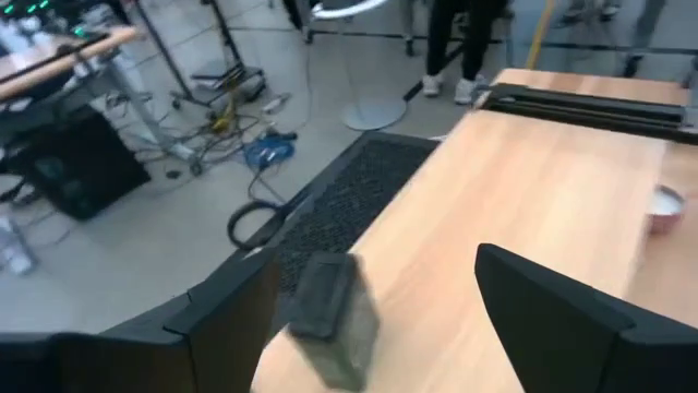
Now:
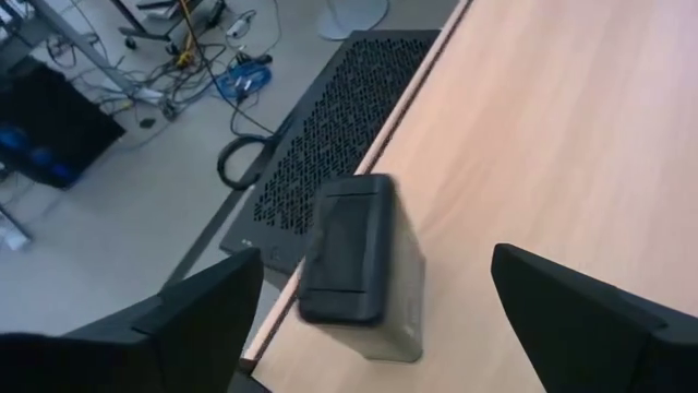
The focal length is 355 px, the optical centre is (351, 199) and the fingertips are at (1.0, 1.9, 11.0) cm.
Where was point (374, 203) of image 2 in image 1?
[342, 270]
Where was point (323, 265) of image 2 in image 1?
[305, 307]
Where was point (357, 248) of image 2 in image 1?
[327, 297]
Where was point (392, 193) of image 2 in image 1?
[355, 266]
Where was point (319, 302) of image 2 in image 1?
[299, 325]
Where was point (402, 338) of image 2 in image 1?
[349, 365]
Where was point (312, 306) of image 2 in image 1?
[295, 327]
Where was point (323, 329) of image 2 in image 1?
[298, 343]
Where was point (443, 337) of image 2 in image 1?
[382, 378]
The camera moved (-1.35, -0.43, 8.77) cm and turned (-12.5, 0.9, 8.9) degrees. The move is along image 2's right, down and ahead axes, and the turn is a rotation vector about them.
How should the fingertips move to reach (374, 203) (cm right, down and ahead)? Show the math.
Same point in image 1: (342, 270)
Lens distortion: small
With the camera's turn undone = (342, 270) rotated by (12.5, -0.9, -8.9) degrees = (342, 193)
Disparity in x = 342 - 374 = -32 px
Pixels from centre = 342 - 351 = -9 px
Depth = (focal length * move right - pixels from centre * move ahead) / disparity = (355 * (-1.35) - (-9) * 8.77) / (-32) = (-479.25 - (-78.93)) / (-32) = -400.32 / (-32) = 12.5 cm
Right of the camera = (x - centre x) * depth / focal length = (374 - 351) * 12.5 / 355 = 0.8 cm
Down from the camera = (y - centre y) * depth / focal length = (203 - 199) * 12.5 / 355 = 0.1 cm
From the fingertips = (right, down, depth) - fingertips = (0.8, 0.1, 12.5) - (1.0, 1.9, 11.0) = (-0.2, -1.8, 1.5) cm
If I closed now, would that point be between the fingertips? no
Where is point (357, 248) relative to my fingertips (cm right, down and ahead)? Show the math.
Same point in image 1: (327, 297)
Lens distortion: small
With the camera's turn undone = (327, 297) rotated by (12.5, -0.9, -8.9) degrees = (331, 220)
Disparity in y = 220 - 248 = -28 px
Pixels from centre = 220 - 199 = 21 px
Depth = (focal length * move down - pixels from centre * move ahead) / disparity = (355 * (-0.43) - 21 * 8.77) / (-28) = (-152.65 - 184.17) / (-28) = -336.82 / (-28) = 12.0 cm
Right of the camera = (x - centre x) * depth / focal length = (357 - 351) * 12.0 / 355 = 0.2 cm
Down from the camera = (y - centre y) * depth / focal length = (248 - 199) * 12.0 / 355 = 1.7 cm
From the fingertips = (right, down, depth) - fingertips = (0.2, 1.7, 12.0) - (1.0, 1.9, 11.0) = (-0.8, -0.2, 1.0) cm
If I closed now, would that point be between the fingertips? maybe
